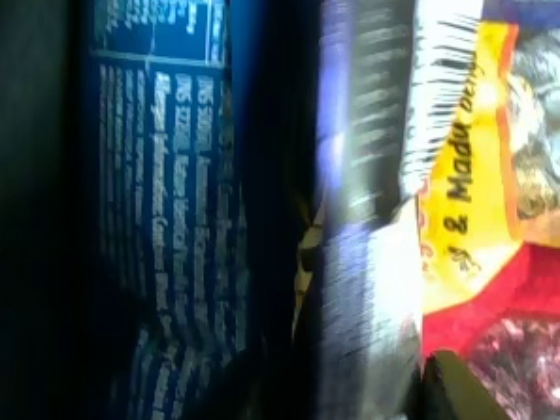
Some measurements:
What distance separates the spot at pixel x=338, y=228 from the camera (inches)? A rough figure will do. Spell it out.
Three inches
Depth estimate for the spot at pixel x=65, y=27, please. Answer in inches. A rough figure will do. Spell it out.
Four inches
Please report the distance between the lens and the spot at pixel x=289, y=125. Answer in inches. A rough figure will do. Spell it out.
Three inches
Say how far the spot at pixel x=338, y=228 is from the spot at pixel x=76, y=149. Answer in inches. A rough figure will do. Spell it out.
Two inches
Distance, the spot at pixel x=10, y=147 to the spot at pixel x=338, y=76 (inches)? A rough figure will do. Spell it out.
Two inches
